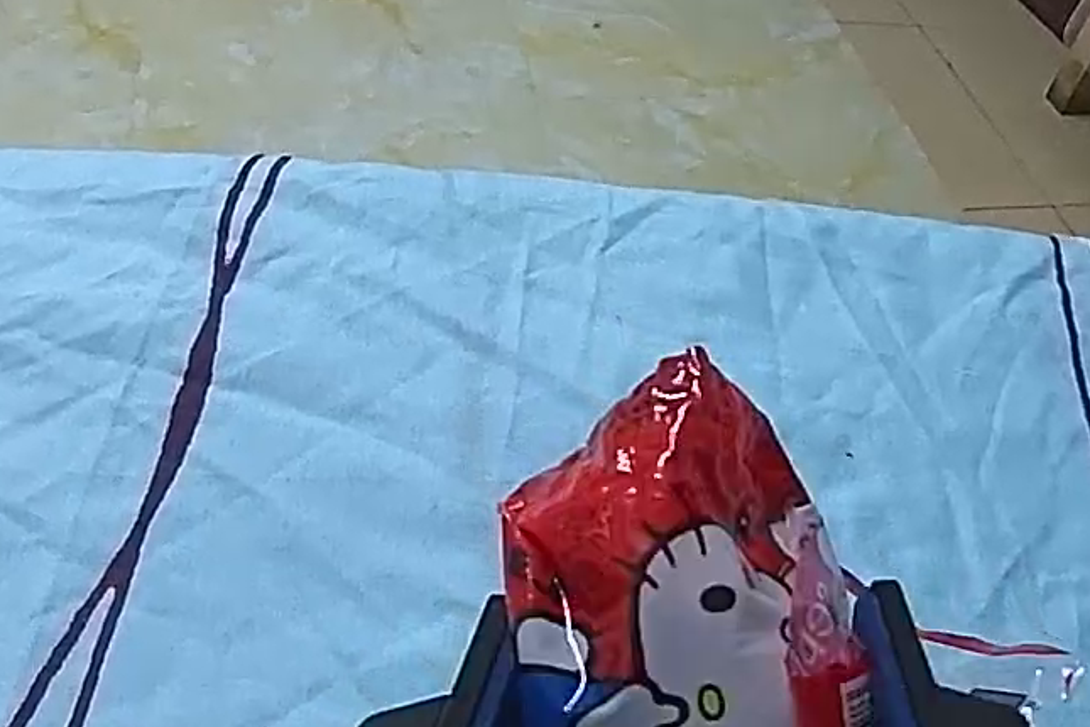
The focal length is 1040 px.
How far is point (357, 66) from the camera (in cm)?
143.9
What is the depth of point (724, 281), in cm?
23.7
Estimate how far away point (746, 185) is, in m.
1.447
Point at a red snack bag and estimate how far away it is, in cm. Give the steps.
Position in the image: (688, 661)
Edges: (518, 671), (855, 639)
Size in the image = sqrt((855 - 518)^2 + (671 - 639)^2) = 339 px
True size ≈ 3.6 cm
Depth = focal length * true size / size in the image = 1040 * 3.6 / 339 = 11.0 cm
